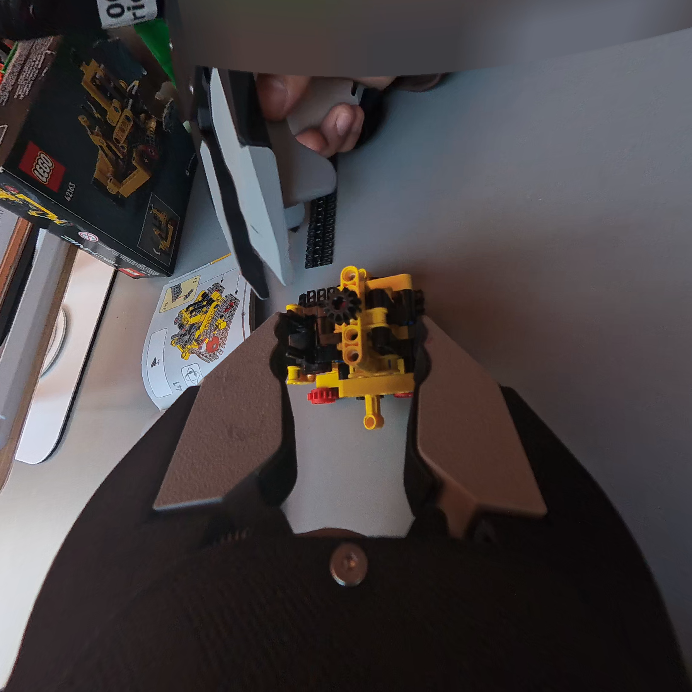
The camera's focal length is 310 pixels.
The spot at pixel (415, 245) lies at roughly 19.5cm from the camera.
Out of the red knob near (321, 395) and the black gear near (341, 305), closest to the camera is the black gear.
Relative to the camera, the grey table near (563, 256) sits at a depth of 15.8cm.
Between the yellow pin near (372, 411) and the yellow beam near (352, 329), the nearer to the camera turns out to be the yellow beam.
Along the camera's viewing axis, the spot at pixel (408, 296) is 13.9cm out.
